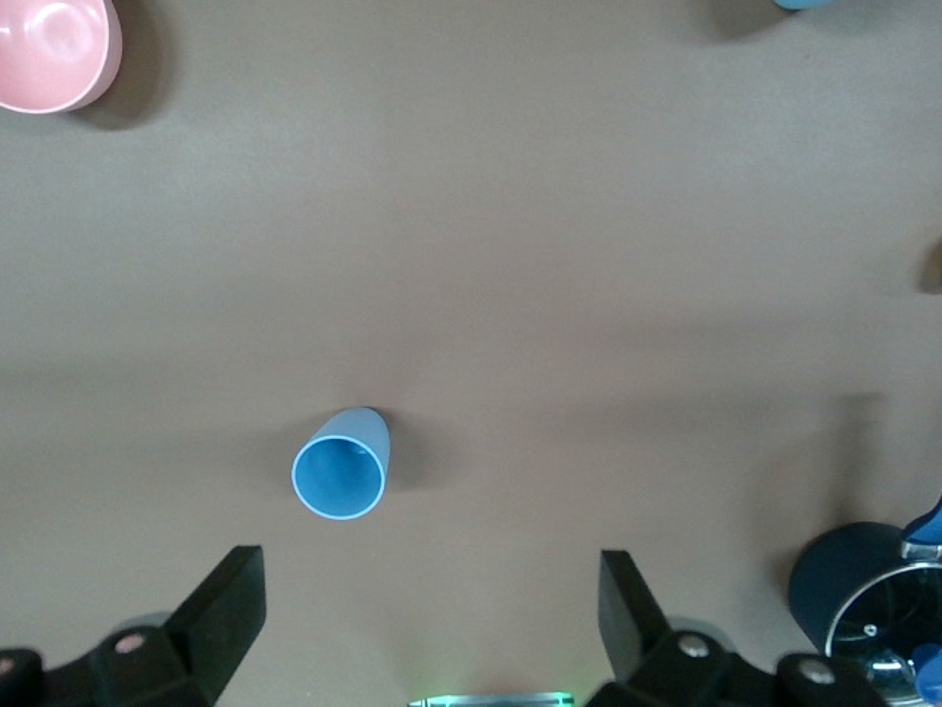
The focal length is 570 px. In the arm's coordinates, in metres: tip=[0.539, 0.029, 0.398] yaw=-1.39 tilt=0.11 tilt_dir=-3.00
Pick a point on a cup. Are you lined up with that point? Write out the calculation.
Cup: at (339, 472)
Where the gripper would land: (460, 324)
Gap right in the image: about -0.118 m
Gap up in the image: about -0.132 m
Image right, in the arm's axes = (cos(yaw), sin(yaw)) = (cos(-1.39), sin(-1.39)) = (0.180, -0.984)
Image up, in the arm's axes = (-sin(yaw), cos(yaw)) = (0.984, 0.180)
Move = gap right * image right + gap up * image up = -0.118 * (0.180, -0.984) + (-0.132) * (0.984, 0.180) = (-0.151, 0.092) m
New position = tip + move = (0.539, 0.029) + (-0.151, 0.092) = (0.388, 0.121) m
Length of the move = sqrt((-0.151)^2 + 0.092^2) = 0.177 m
Lined up (within 0.02 m)? 0.177 >= 0.02, so no
